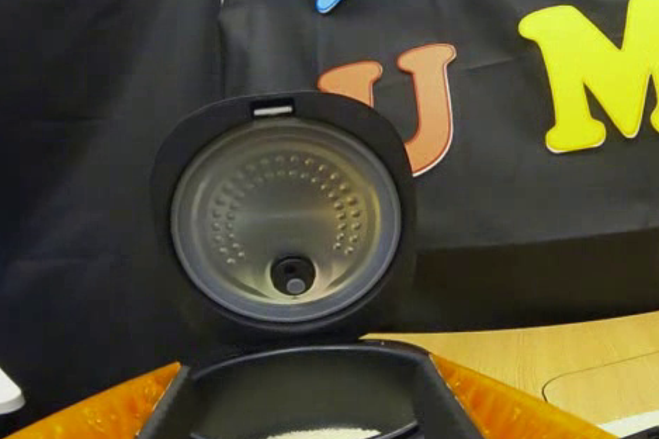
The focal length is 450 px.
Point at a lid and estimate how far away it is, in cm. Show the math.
Location: (284, 170)
Edges: (160, 231), (413, 207)
Apparent size = √((413 − 160)² + (231 − 207)²) = 254 px
Physical size ≈ 20.0 cm
Distance from the camera = focal length × physical size / apparent size = 450 × 20.0 / 254 = 35.4 cm
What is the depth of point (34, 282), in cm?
80.9
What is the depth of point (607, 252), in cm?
60.9
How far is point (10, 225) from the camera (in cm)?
79.1
